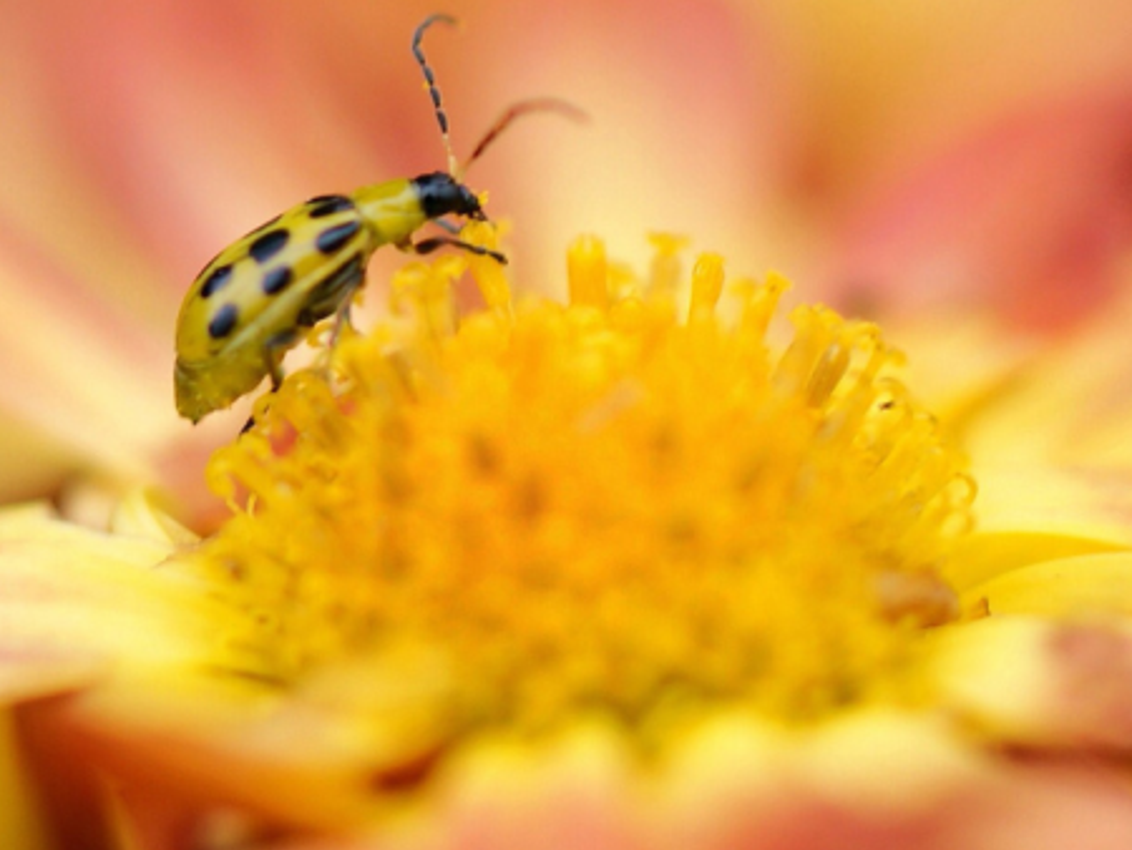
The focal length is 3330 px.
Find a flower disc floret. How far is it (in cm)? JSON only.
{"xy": [589, 511], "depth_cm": 9.4}
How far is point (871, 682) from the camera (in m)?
0.09
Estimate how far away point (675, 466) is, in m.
0.10
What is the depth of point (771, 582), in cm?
9.3
